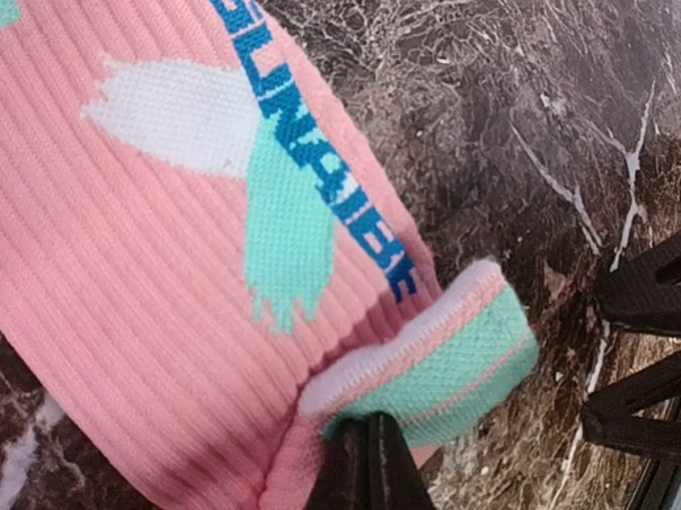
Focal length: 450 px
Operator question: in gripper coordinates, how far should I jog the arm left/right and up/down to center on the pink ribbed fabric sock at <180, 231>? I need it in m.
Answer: Left: 0.037 m and up: 0.044 m.
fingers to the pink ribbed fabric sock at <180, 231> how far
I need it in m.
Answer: 0.059 m.
